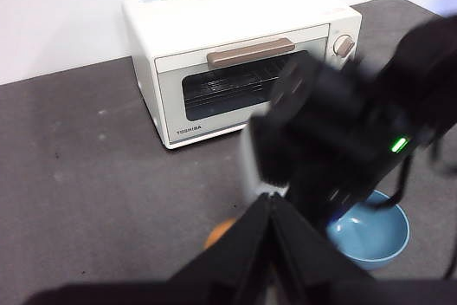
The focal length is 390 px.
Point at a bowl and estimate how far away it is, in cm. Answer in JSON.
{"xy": [371, 236], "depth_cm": 54.2}
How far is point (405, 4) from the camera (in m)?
1.210
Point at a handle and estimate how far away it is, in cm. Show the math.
Position in the image: (220, 60)
Edge pixels: (208, 61), (294, 44)
Span in the image = √((294 − 208)² + (61 − 44)²) = 88 px
Physical span ≈ 13.4 cm
Depth = focal length × physical span ÷ span in the image = 390 × 13.4 ÷ 88 = 59.4 cm
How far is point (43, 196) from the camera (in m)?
0.599
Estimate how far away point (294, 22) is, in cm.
62.4
